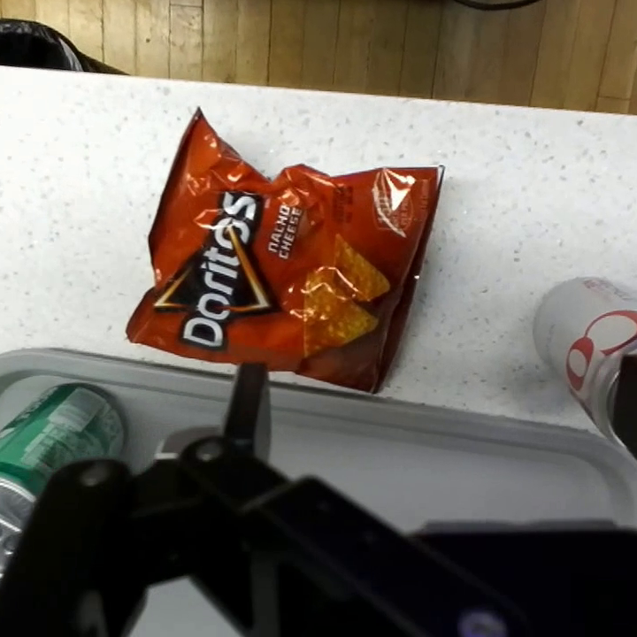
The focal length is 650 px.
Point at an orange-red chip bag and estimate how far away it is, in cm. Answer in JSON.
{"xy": [288, 264], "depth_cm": 30.9}
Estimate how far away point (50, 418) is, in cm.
33.8
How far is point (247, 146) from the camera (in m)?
0.34
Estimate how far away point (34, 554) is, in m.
0.09
